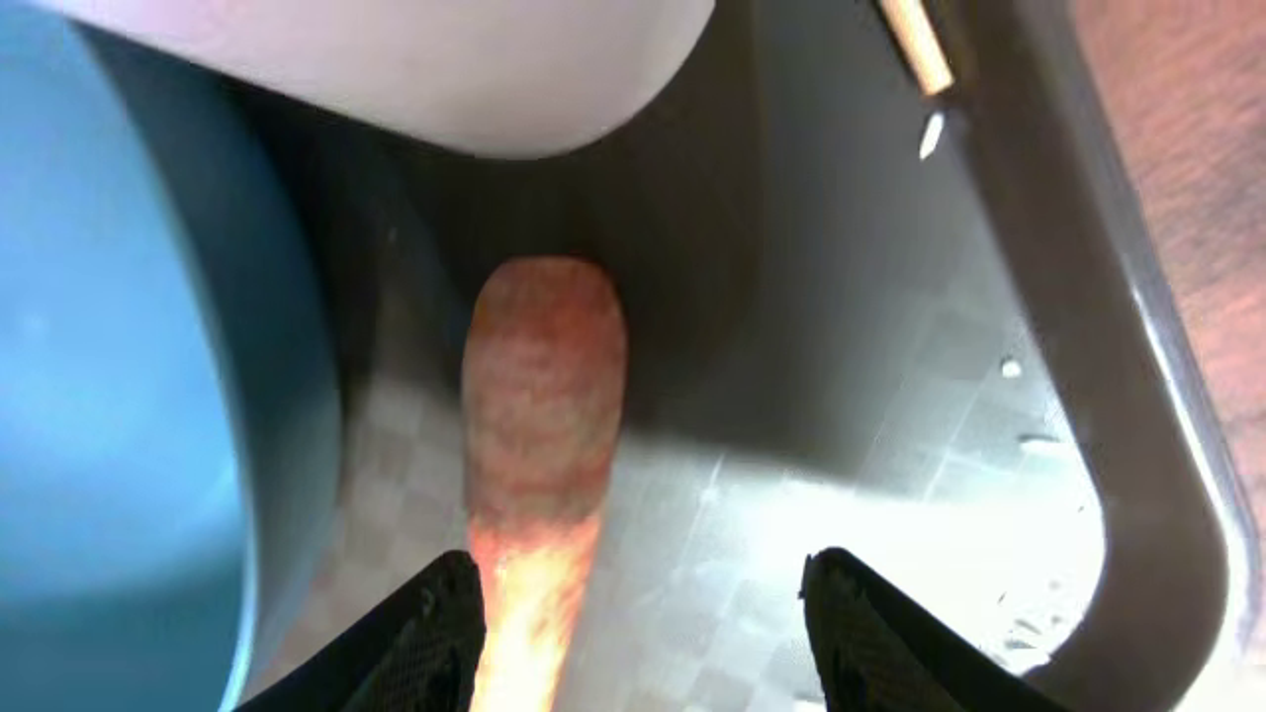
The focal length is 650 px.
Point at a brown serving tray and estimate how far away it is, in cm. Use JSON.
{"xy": [851, 475], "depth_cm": 12.0}
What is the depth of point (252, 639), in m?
0.100
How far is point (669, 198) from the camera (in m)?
0.114
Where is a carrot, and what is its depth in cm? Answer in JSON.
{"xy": [544, 396], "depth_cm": 10.8}
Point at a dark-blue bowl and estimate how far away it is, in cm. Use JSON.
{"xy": [119, 356], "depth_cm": 15.0}
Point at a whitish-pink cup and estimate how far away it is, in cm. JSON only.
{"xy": [414, 58], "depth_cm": 6.6}
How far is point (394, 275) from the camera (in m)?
0.130
